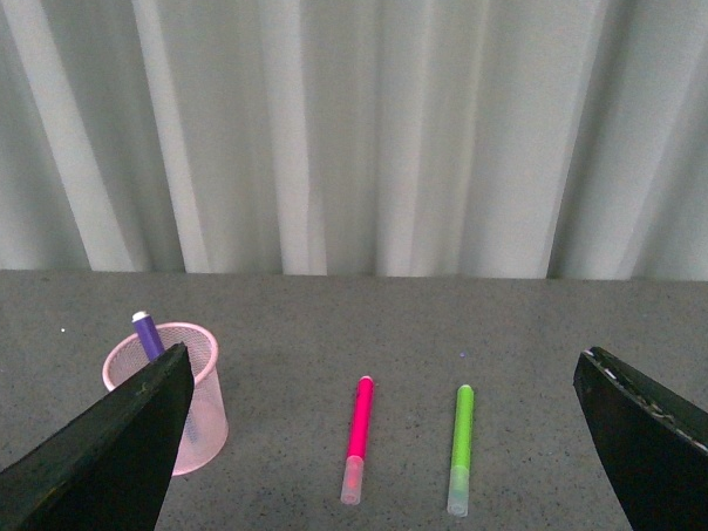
The pink pen at x=365, y=390 is located 36.4 centimetres from the end effector's fingertips.
The green marker at x=463, y=413 sits 36.5 centimetres from the gripper's fingertips.
From the end effector fingertips to the pink cup at x=205, y=428 it is 31.6 centimetres.
The fingertips would draw level with the purple pen at x=143, y=322 after a forward move of 21.2 centimetres.
